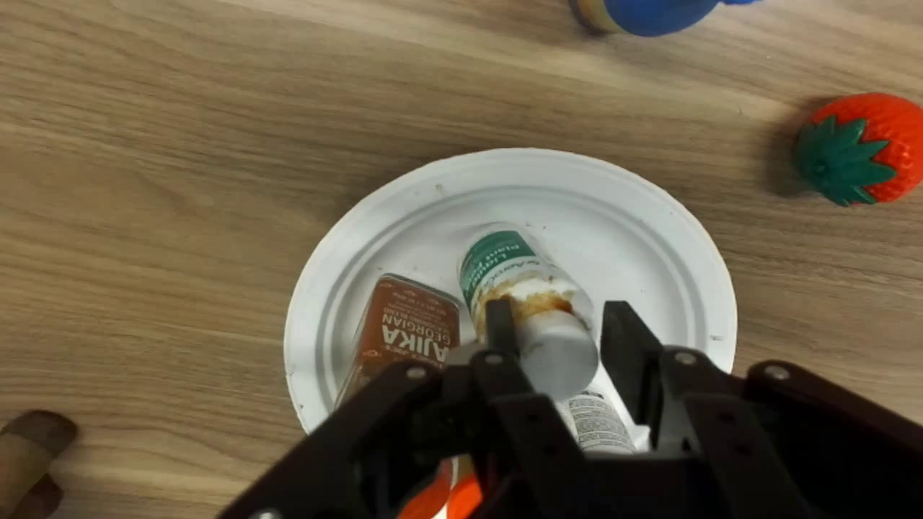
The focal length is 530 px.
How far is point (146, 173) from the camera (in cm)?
23.0
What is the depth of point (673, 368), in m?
0.122
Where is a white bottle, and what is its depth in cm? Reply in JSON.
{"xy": [508, 271], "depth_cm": 19.3}
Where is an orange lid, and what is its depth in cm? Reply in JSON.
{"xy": [466, 498], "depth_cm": 24.6}
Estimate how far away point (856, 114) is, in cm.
19.9
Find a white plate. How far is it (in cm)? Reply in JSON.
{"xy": [620, 235], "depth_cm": 24.3}
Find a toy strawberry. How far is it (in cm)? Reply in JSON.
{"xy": [860, 138], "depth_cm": 19.6}
